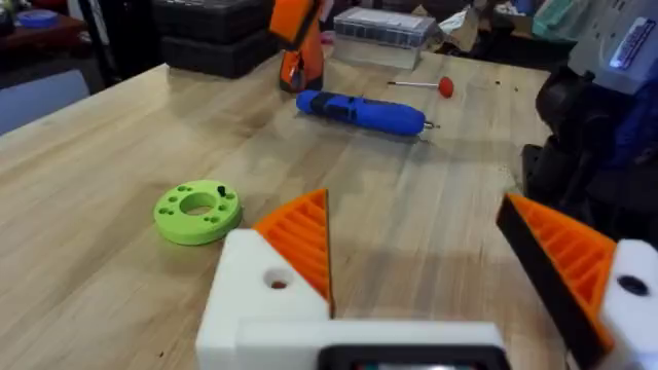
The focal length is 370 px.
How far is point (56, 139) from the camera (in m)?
0.53
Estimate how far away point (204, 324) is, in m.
0.12
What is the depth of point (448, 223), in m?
0.43
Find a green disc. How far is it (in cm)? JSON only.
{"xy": [197, 211], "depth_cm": 42.0}
